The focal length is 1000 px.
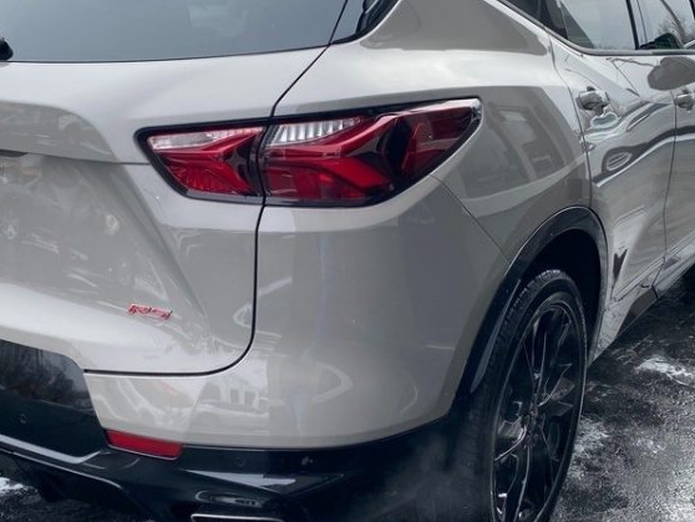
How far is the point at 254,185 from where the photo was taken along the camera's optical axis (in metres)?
2.00

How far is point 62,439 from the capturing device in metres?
2.19

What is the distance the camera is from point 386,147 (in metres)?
2.06

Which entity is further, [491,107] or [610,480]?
[610,480]

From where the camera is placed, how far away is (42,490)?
232 cm

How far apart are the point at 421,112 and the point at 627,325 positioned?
1893mm

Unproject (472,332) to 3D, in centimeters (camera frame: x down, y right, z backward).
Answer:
(17, 29, -232)

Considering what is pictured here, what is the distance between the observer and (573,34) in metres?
3.04

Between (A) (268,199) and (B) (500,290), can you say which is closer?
(A) (268,199)

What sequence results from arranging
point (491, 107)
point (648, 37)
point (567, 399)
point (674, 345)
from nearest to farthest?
point (491, 107) < point (567, 399) < point (648, 37) < point (674, 345)

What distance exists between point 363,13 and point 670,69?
1909 millimetres

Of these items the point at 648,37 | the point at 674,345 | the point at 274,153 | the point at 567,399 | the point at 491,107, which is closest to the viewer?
the point at 274,153

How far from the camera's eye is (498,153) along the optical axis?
2357 millimetres

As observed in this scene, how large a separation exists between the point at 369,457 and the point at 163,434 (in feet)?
1.44

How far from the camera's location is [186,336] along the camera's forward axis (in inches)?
80.9

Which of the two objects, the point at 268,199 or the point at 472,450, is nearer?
the point at 268,199

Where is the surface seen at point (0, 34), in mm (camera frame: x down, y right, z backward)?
(-552, -845, -2407)

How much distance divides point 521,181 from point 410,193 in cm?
45

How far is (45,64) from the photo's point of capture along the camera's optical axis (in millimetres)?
2243

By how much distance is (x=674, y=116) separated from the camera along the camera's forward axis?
3663mm

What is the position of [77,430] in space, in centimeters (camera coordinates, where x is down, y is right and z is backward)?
(37, -59, -217)

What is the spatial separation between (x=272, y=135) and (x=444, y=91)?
0.44 meters

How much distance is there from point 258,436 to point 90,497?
49cm
